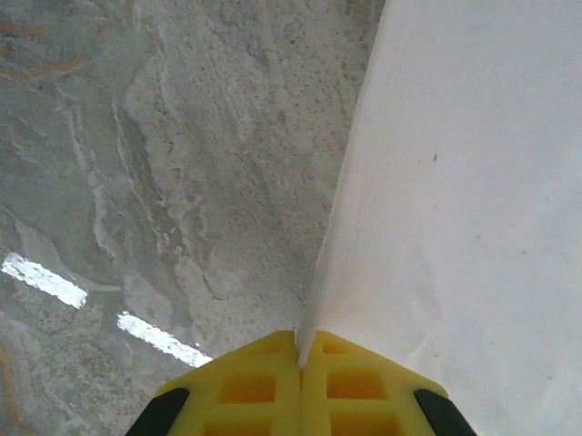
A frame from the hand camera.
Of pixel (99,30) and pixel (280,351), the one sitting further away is pixel (99,30).
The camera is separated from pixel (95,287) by 0.12 metres.
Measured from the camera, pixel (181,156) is 0.12 metres away.
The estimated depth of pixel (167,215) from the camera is 0.13 metres.
